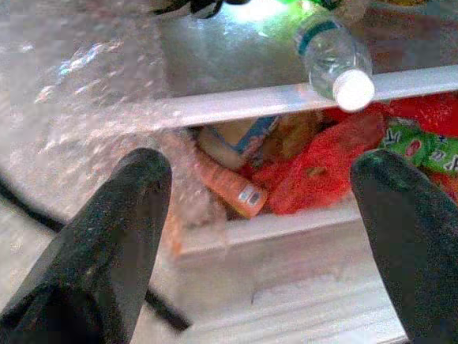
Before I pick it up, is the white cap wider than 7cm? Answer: no
